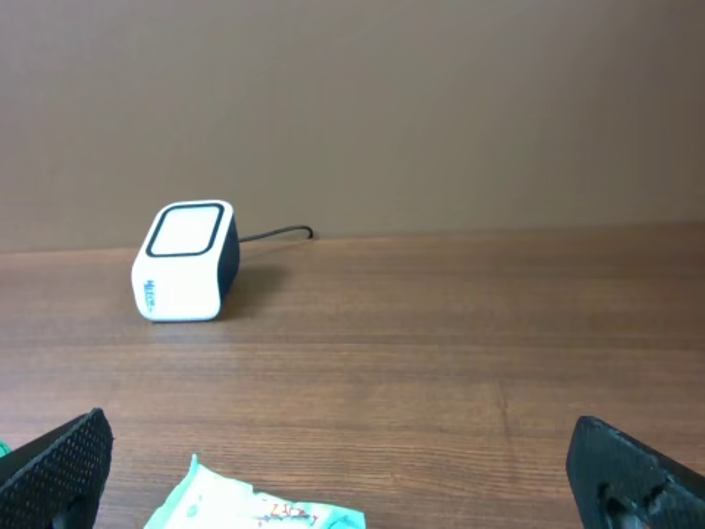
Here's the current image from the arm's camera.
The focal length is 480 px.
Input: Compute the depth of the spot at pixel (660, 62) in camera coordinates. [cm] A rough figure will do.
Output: Around 52 cm.
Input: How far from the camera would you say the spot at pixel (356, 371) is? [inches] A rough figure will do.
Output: Around 16 in.
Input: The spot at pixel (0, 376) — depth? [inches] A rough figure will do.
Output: Around 17 in.
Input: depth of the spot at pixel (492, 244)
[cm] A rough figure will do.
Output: Around 58 cm.
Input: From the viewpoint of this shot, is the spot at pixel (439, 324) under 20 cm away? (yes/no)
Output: No.
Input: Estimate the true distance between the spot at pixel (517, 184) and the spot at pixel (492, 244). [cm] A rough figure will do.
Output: Around 8 cm.
